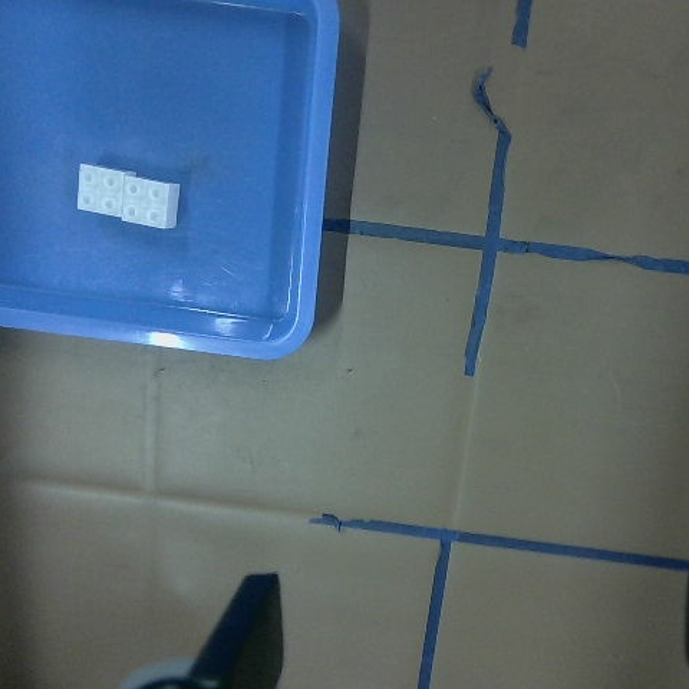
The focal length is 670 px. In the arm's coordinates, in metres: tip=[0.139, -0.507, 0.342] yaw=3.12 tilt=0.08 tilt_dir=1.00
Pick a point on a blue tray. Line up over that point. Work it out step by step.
Blue tray: pixel (195, 94)
Going straight down, the gripper lands at: (466, 336)
Gap right in the picture ≈ -0.189 m
Gap up in the picture ≈ 0.180 m
Picture right, in the arm's axes = (cos(yaw), sin(yaw)) = (cos(3.12), sin(3.12)) = (-1.000, 0.022)
Picture up, in the arm's axes = (-sin(yaw), cos(yaw)) = (-0.022, -1.000)
Move = gap right × picture right + gap up × picture up = -0.189 × (-1.000, 0.022) + 0.180 × (-0.022, -1.000) = (0.185, -0.184) m
New position = tip + move = (0.139, -0.507) + (0.185, -0.184) = (0.324, -0.691) m
Distance to move = √(0.185² + (-0.184)²) = 0.261 m
Lined up already (within 0.02 m)? 0.261 ≥ 0.02, so no
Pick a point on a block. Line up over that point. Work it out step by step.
Block: pixel (148, 200)
Going straight down, the gripper lands at: (466, 336)
Gap right in the picture ≈ -0.223 m
Gap up in the picture ≈ 0.107 m
Picture right, in the arm's axes = (cos(yaw), sin(yaw)) = (cos(3.12), sin(3.12)) = (-1.000, 0.022)
Picture up, in the arm's axes = (-sin(yaw), cos(yaw)) = (-0.022, -1.000)
Move = gap right × picture right + gap up × picture up = -0.223 × (-1.000, 0.022) + 0.107 × (-0.022, -1.000) = (0.221, -0.112) m
New position = tip + move = (0.139, -0.507) + (0.221, -0.112) = (0.360, -0.619) m
Distance to move = √(0.221² + (-0.112)²) = 0.248 m
Lined up already (within 0.02 m)? 0.248 ≥ 0.02, so no
